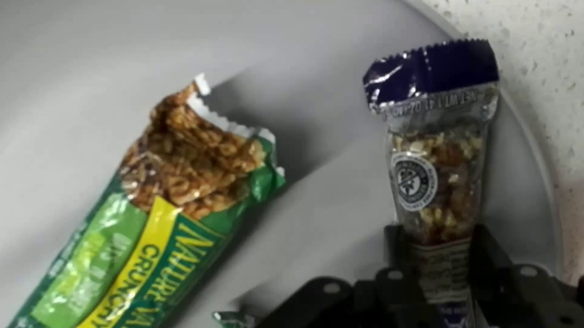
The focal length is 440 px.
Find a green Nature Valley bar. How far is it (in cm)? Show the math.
Location: (142, 261)
Edges: (90, 211), (193, 289)
Apparent size = sqrt((193 - 90)**2 + (289 - 211)**2) = 129 px
Physical size ~ 4.1 cm
Depth = focal length * physical size / apparent size = 440 * 4.1 / 129 = 14.0 cm
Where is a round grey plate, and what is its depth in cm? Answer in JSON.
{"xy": [317, 213], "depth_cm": 17.2}
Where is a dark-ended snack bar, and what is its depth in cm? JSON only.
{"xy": [437, 182], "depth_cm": 14.2}
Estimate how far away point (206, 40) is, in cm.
14.9
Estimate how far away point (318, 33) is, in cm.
15.1
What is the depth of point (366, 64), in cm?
15.6
